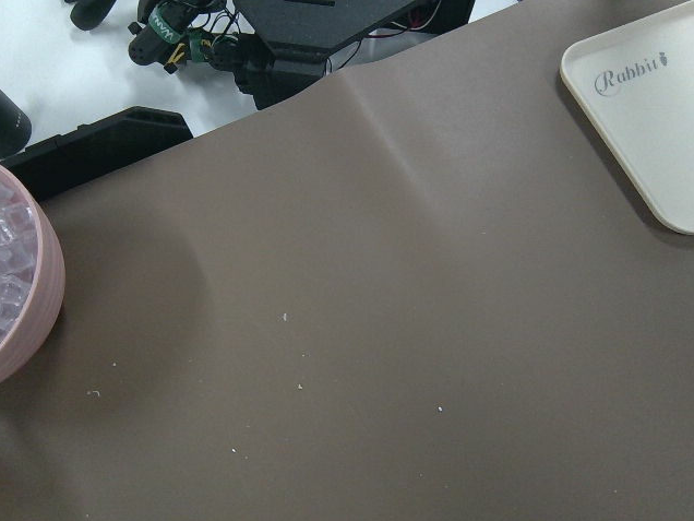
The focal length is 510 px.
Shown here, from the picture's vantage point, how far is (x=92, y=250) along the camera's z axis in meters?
0.457

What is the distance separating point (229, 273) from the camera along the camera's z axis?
44.7 centimetres

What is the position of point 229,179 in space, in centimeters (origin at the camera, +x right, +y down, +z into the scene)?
(-11.0, -7.6, 47.9)

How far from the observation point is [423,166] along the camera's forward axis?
1.571 feet

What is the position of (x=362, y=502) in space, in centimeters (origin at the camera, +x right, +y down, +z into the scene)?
(1.2, 18.3, 38.3)

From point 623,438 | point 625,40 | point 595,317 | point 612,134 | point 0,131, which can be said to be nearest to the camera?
point 623,438

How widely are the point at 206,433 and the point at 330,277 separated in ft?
0.528

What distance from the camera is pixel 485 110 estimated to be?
19.64 inches

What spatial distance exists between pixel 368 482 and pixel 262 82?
0.406 metres

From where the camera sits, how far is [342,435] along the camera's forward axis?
40.0 centimetres

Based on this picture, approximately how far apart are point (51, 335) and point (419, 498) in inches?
13.04

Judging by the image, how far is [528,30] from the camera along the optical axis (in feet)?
1.744

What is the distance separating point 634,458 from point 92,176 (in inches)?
20.84

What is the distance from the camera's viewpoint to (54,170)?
45.9cm

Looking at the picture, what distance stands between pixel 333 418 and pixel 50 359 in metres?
0.243

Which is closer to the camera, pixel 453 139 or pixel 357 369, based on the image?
pixel 357 369

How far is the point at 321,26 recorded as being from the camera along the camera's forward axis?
20.15 inches

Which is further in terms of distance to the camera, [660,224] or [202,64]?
[202,64]

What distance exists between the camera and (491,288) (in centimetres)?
43.8

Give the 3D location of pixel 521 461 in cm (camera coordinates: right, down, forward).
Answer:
(13.4, 15.5, 39.0)

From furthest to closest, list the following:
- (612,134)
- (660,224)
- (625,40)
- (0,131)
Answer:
(0,131) > (625,40) > (612,134) > (660,224)

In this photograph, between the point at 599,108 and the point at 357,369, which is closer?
the point at 357,369

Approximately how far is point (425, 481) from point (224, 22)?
1.910 ft
